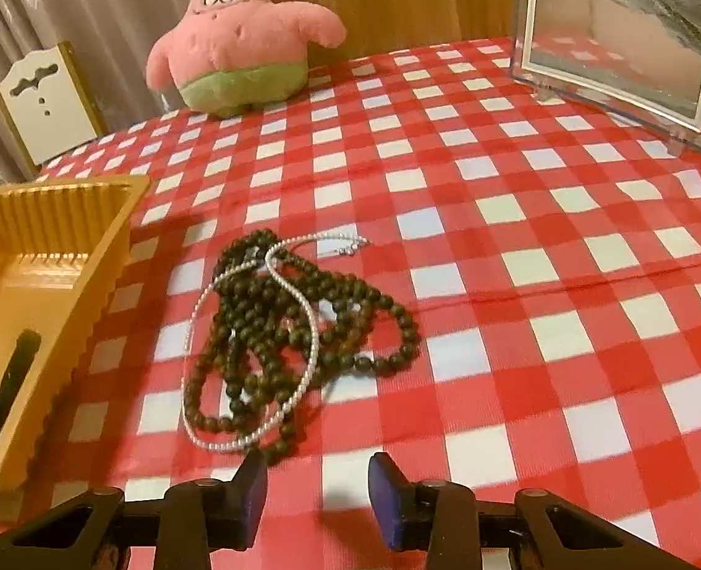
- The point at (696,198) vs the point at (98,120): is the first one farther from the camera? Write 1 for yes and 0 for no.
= 0
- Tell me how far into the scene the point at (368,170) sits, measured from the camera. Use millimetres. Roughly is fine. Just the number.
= 353
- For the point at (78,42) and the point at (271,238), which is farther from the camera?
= point at (78,42)
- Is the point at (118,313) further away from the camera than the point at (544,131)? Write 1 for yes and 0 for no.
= 0
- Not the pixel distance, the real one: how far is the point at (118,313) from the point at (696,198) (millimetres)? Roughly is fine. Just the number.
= 425
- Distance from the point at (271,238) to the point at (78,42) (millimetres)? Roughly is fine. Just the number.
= 1424
